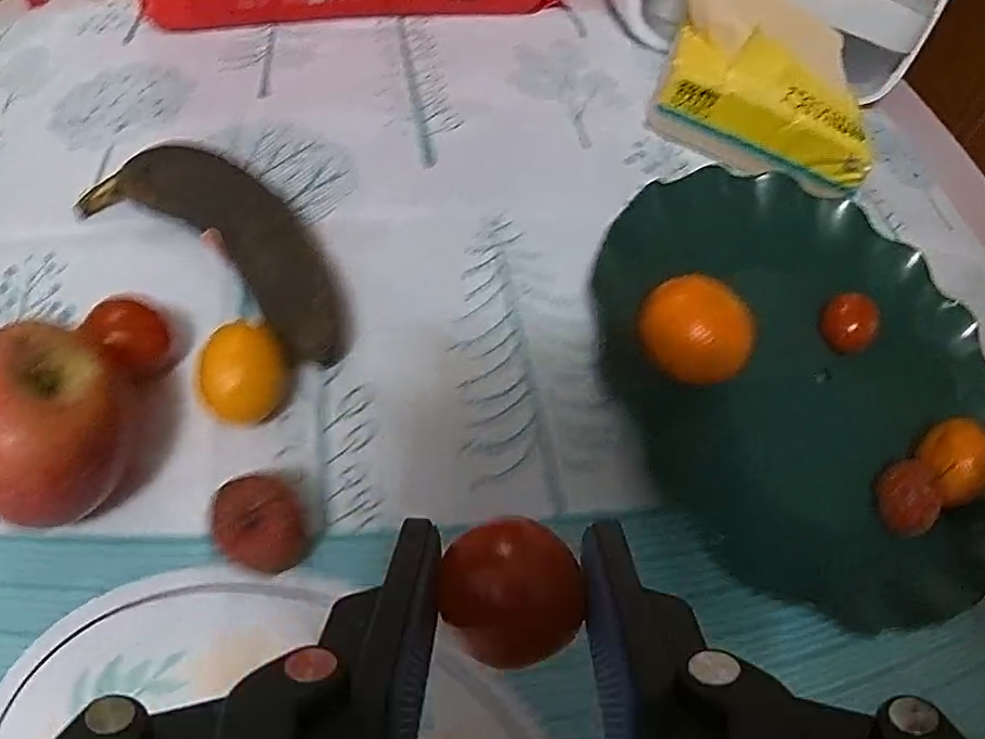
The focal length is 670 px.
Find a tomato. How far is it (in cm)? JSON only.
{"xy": [513, 595], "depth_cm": 10.3}
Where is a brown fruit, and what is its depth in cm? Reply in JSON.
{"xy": [254, 517], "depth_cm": 18.1}
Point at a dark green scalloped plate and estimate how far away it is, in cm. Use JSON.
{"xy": [772, 458], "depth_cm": 25.3}
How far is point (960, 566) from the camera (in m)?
0.228
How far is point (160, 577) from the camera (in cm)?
18.8
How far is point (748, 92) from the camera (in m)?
0.332
